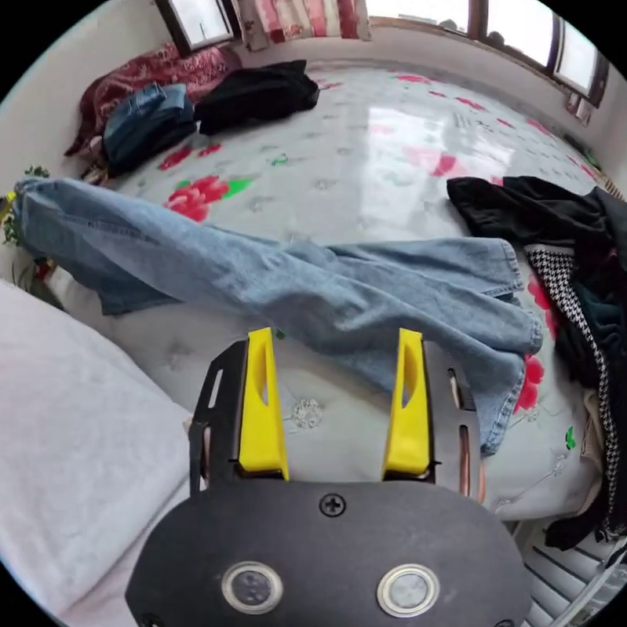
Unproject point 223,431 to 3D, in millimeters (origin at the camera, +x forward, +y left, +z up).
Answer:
(66, 32, -40)

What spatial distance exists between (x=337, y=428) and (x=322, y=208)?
0.998ft

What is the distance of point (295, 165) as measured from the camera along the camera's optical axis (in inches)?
15.05

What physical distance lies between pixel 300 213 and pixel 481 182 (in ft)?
0.986

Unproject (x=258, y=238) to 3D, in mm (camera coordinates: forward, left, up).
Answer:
(308, 80, 110)

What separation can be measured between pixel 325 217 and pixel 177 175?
466mm

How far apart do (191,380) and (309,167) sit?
406 mm

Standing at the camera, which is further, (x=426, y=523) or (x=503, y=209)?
(x=503, y=209)

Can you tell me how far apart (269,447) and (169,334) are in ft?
0.957

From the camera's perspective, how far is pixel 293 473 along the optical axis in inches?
7.59

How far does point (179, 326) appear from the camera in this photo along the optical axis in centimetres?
28.0

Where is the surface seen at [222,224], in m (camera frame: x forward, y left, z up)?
(0.342, 0.153, 0.152)

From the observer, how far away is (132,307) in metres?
0.308

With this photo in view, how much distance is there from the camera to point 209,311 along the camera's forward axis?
0.281m

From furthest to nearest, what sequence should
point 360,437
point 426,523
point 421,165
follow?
point 421,165
point 360,437
point 426,523

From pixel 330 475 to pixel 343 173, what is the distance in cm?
45.2

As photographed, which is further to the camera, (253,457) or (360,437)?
(360,437)

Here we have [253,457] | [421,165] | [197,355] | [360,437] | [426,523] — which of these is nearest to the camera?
[426,523]

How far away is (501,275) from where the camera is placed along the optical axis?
0.217 m

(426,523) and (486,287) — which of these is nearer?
(426,523)

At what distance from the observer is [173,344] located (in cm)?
27.2

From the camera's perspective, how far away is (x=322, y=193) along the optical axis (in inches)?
13.26

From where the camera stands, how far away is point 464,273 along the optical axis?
23.4cm
